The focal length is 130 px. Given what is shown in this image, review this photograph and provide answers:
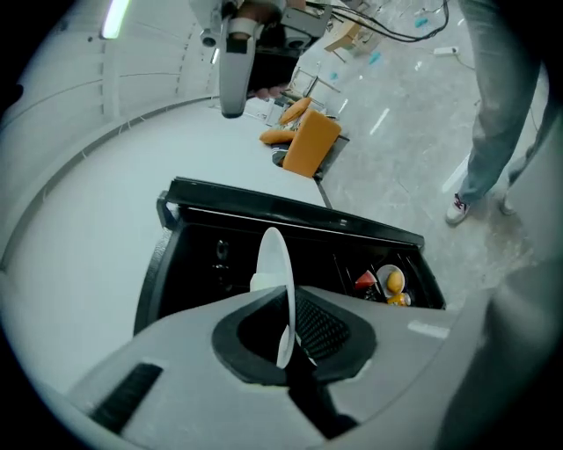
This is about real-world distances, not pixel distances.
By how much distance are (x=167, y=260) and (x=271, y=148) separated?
1.881m

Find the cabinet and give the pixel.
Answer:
(202, 263)

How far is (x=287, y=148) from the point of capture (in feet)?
5.189

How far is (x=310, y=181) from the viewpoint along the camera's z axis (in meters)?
1.508

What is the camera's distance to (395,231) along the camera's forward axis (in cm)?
39.3

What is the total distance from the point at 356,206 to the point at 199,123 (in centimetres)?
230.1

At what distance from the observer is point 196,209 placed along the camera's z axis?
196mm

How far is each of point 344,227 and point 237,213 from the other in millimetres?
242

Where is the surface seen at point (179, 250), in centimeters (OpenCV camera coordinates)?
(-15.9, 4.3, 17.2)

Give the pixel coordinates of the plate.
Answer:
[275, 272]

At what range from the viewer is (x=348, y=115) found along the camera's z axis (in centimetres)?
119.2

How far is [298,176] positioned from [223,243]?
4.588 ft

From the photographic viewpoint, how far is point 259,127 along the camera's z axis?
2.285 metres

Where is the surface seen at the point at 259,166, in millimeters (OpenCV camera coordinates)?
(-244, -564, 1252)

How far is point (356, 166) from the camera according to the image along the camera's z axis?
3.577 feet

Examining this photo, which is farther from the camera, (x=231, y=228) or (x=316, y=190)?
(x=316, y=190)

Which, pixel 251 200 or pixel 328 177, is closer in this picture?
pixel 251 200

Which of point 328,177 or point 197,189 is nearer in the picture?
point 197,189

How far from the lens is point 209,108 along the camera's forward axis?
7.212 feet
